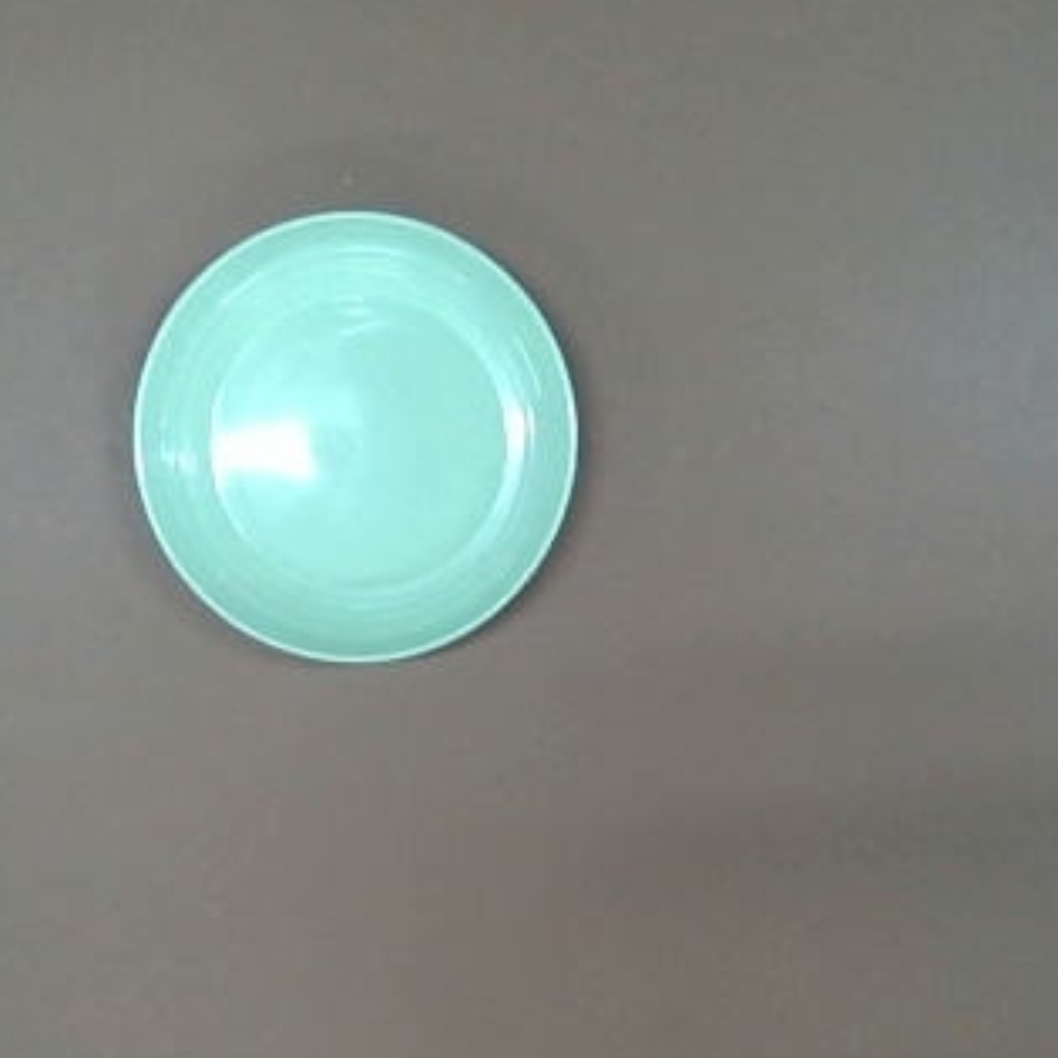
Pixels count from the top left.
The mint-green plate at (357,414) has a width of 19.9 cm.
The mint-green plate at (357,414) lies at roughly 60.3 cm from the camera.
